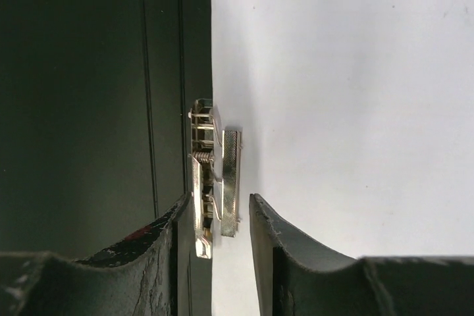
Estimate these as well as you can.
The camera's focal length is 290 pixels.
is the gripper right of the paper @ (357, 118) -> Nope
How far is the metal spine clip @ (212, 171) from my fingertips? Report lengths in cm. -> Approximately 3 centimetres
The paper @ (357, 118): how far in front of the fingers, along the direction the hand points? Report lengths in cm. -> Approximately 4 centimetres
